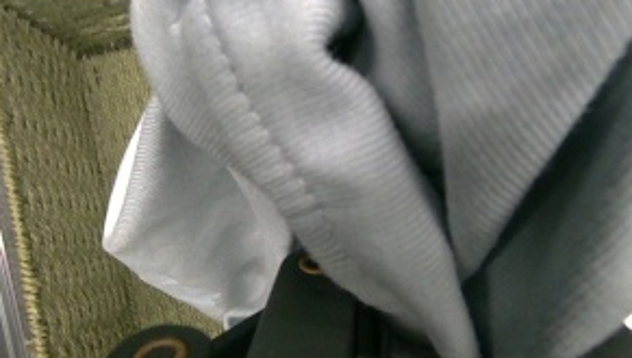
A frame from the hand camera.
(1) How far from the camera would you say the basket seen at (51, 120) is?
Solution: about 34.9 cm
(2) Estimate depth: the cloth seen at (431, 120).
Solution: about 6.3 cm
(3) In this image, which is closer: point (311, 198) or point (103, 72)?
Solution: point (311, 198)
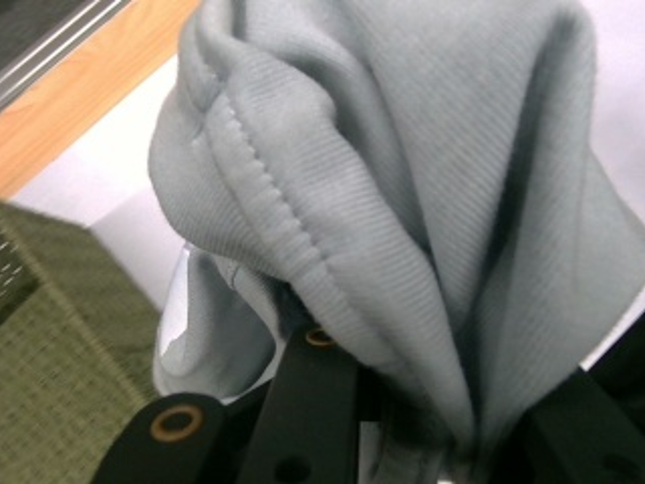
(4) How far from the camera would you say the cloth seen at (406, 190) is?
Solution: about 7.0 cm
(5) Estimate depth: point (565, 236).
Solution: about 5.8 cm
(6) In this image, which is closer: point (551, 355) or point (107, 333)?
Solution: point (551, 355)
